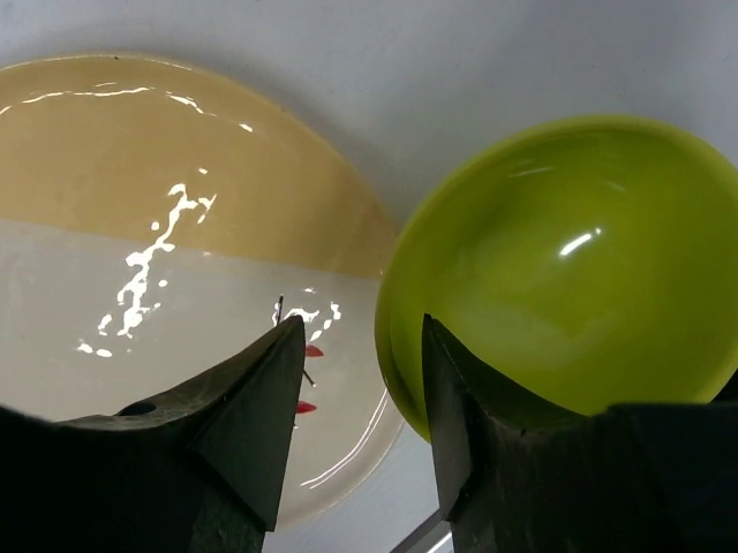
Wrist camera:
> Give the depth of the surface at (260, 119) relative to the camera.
14.7 cm
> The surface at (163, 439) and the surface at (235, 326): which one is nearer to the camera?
The surface at (163, 439)
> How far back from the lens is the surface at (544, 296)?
16.9 cm
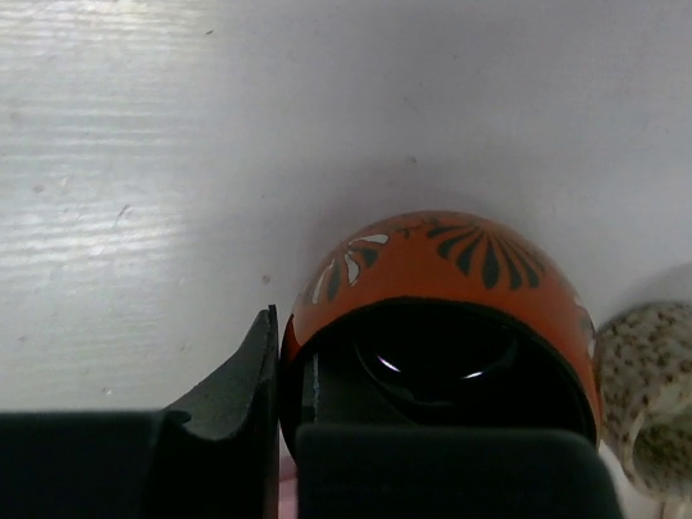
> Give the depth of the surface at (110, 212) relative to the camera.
15.8 cm
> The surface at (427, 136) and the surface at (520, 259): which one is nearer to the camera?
The surface at (520, 259)
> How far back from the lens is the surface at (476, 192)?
17.8 cm
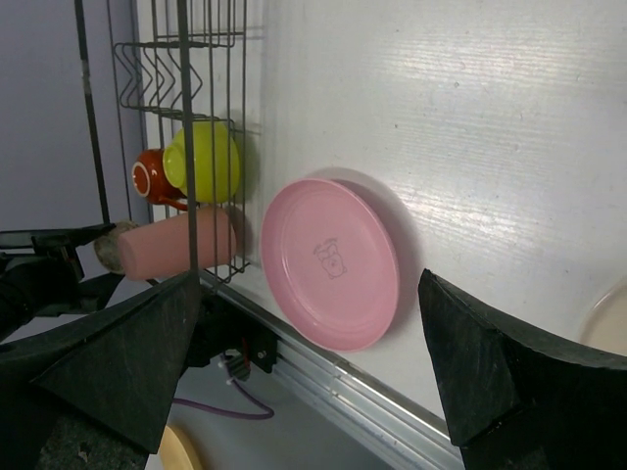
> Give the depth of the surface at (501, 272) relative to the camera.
32.2 cm
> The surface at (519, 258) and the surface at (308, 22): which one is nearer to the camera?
The surface at (519, 258)
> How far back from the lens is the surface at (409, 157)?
35.5 cm
